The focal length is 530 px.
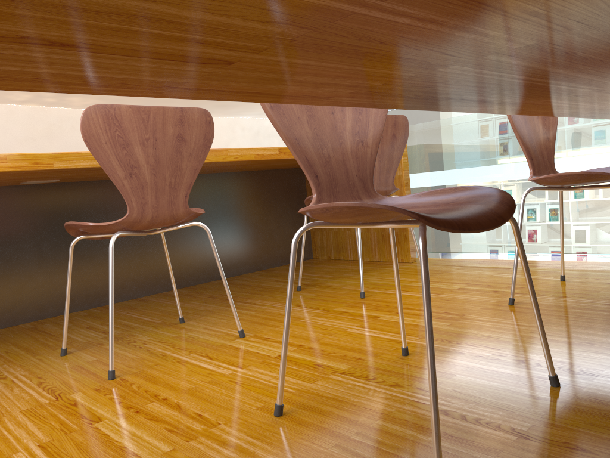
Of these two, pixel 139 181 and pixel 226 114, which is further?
pixel 226 114

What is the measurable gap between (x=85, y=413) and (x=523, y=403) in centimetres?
89

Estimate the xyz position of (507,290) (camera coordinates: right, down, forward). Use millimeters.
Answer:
(724, 219, 1891)

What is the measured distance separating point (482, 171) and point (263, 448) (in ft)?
6.48

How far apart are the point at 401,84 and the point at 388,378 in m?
0.69

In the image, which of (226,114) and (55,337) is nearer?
(55,337)

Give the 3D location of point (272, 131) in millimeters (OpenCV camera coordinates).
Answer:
(-852, -2555, 13858)

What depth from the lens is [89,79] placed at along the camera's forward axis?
512mm

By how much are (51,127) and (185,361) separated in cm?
1009

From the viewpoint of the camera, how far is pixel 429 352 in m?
0.78

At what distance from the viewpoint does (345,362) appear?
129 cm

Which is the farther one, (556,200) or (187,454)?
(556,200)

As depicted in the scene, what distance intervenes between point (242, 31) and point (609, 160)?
2177mm

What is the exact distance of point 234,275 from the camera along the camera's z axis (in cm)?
283

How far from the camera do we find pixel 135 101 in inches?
409

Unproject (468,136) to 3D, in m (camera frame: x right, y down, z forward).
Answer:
(0.79, -0.45, 2.55)

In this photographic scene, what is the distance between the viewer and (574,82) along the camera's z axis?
2.77 ft

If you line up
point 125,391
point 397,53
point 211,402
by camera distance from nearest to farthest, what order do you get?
point 397,53
point 211,402
point 125,391

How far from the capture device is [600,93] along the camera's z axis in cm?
101

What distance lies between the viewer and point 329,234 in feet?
10.2

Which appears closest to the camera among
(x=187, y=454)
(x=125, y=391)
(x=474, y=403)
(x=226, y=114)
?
(x=187, y=454)

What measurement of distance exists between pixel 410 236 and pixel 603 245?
86 cm

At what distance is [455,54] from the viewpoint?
1.85ft
